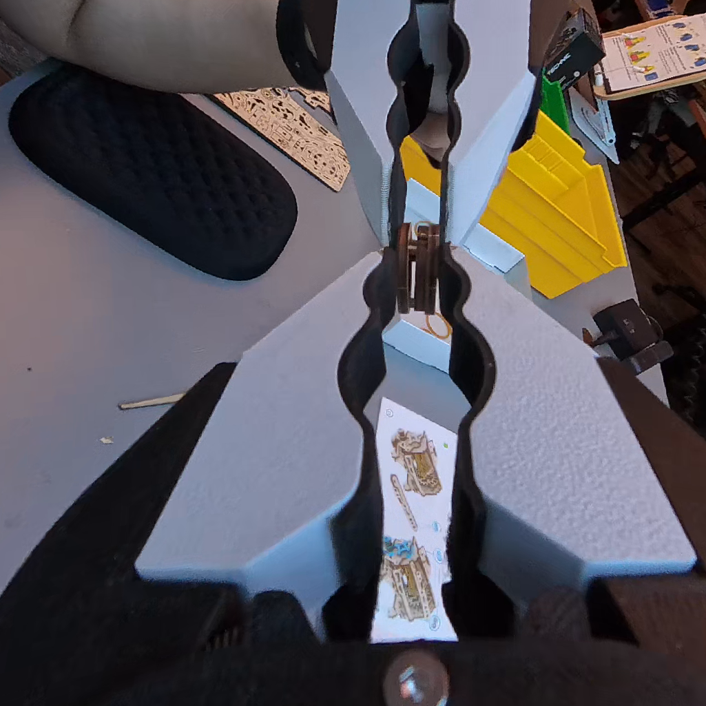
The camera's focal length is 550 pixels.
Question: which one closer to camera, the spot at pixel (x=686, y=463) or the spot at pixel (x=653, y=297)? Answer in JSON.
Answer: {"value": "spot at pixel (x=686, y=463)"}

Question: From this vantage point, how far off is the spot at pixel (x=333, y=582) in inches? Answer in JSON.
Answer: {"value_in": 3.1}

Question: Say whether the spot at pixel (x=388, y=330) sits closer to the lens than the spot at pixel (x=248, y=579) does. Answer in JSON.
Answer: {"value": false}

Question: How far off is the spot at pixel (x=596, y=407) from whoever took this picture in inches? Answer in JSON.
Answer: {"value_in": 3.2}

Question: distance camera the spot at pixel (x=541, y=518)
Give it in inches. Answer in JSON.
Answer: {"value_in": 2.7}

